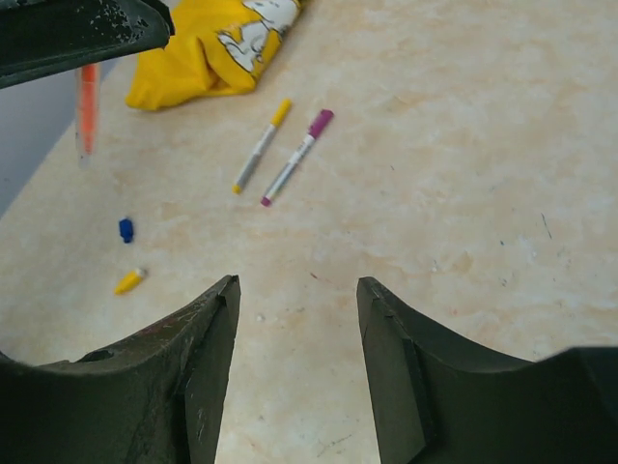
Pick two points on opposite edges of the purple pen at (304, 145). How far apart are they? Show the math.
Physical size ~ 13.8 cm
Endpoints: (263, 204), (329, 110)
Size in the image = sqrt((329 - 263)**2 + (204 - 110)**2) = 115 px
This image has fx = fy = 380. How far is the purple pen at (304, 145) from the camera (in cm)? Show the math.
Distance from the camera = focal length * physical size / size in the image = 380 * 13.8 / 115 = 45.6 cm
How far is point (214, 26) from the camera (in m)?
0.496
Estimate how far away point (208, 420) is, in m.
0.101
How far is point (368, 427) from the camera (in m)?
0.300
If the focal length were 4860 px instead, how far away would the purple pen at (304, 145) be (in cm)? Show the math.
Distance from the camera = focal length * physical size / size in the image = 4860 * 13.8 / 115 = 583.2 cm
